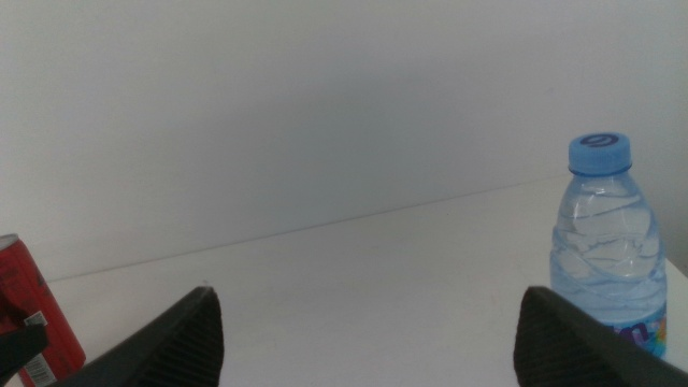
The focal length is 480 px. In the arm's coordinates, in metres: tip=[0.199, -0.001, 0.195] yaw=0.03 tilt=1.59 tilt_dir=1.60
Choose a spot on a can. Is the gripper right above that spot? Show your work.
Can: at (31, 312)
Where the gripper would land: below the image
Offset right in the image ≈ -0.301 m
Offset up in the image ≈ 0.249 m
Image right, in the arm's axes = (cos(yaw), sin(yaw)) = (cos(0.03), sin(0.03)) = (1.000, 0.030)
Image up, in the arm's axes = (-sin(yaw), cos(yaw)) = (-0.030, 1.000)
Move = offset right × image right + offset up × image up = -0.301 × (1.000, 0.030) + 0.249 × (-0.030, 1.000) = (-0.308, 0.240) m
Goal = tip + move = (0.199, -0.001) + (-0.308, 0.240) = (-0.109, 0.239) m
Distance to move = √((-0.308)² + 0.240²) = 0.390 m
Lined up (within 0.02 m)? 0.390 ≥ 0.02, so no
